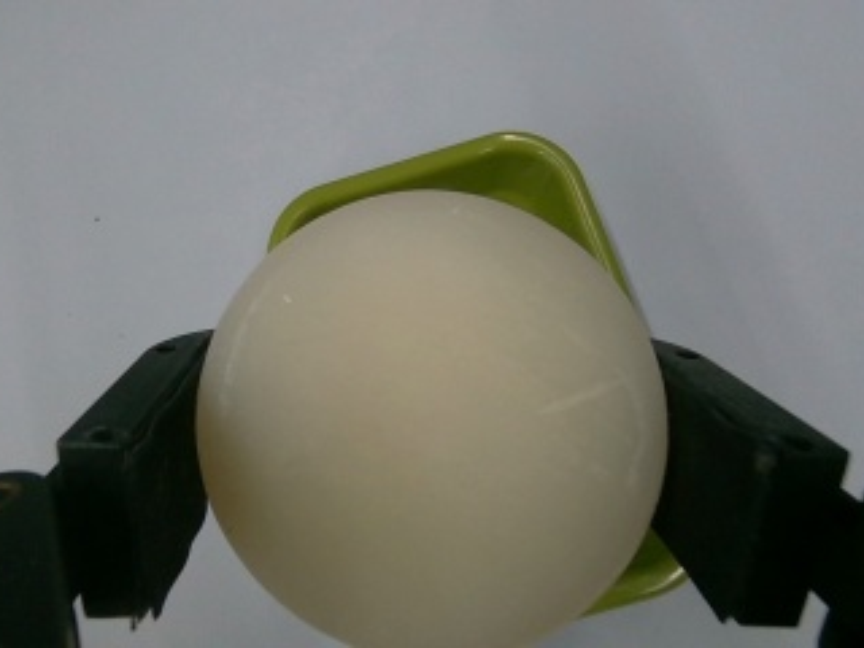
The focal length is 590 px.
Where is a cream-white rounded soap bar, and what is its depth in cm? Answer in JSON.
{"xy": [433, 411], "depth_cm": 7.1}
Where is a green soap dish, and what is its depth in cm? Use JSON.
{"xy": [508, 168], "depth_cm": 17.1}
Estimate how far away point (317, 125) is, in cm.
21.5
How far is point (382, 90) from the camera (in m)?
0.215
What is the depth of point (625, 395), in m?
0.074
